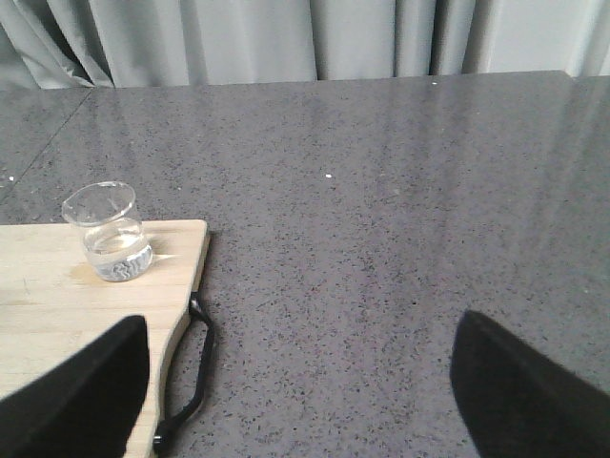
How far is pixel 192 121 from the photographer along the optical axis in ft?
1.911

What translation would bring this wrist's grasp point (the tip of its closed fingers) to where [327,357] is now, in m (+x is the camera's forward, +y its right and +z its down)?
(0.196, 0.012, 0.061)

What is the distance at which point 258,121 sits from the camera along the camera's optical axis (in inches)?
22.81

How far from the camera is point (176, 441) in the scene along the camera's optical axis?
27.3 cm

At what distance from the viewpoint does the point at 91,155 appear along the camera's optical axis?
1.733ft

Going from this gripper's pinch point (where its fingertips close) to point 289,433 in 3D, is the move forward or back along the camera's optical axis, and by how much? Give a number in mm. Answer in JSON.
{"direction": "forward", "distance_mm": 158}

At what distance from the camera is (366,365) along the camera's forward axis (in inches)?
12.11

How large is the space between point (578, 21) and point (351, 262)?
1.634 feet

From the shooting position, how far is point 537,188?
0.453m

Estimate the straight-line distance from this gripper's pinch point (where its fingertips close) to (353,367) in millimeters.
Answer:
203

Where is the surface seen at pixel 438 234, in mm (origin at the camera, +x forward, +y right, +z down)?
(407, 113, 13)

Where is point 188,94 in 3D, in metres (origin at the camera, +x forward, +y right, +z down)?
(0.646, -0.166, -0.171)

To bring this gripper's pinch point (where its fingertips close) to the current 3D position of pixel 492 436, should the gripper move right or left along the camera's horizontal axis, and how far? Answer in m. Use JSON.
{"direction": "right", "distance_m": 0.037}

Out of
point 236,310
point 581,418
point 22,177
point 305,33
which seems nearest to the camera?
point 581,418

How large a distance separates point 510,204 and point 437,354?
7.42 inches

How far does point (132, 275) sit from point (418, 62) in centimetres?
50.1

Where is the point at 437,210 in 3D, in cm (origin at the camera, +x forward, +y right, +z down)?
(43.1, 11.9, -0.8)

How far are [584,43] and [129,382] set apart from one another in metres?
0.725

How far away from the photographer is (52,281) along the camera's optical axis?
35.1cm

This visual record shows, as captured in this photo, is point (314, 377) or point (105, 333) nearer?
point (105, 333)

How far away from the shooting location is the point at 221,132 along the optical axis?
561mm

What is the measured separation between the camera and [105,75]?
0.662 metres

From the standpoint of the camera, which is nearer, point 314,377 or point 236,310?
point 314,377

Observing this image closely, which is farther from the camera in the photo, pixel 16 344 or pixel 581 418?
pixel 16 344

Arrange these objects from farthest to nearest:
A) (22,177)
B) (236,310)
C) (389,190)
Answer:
(22,177)
(389,190)
(236,310)

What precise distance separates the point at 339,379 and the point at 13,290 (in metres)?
0.246
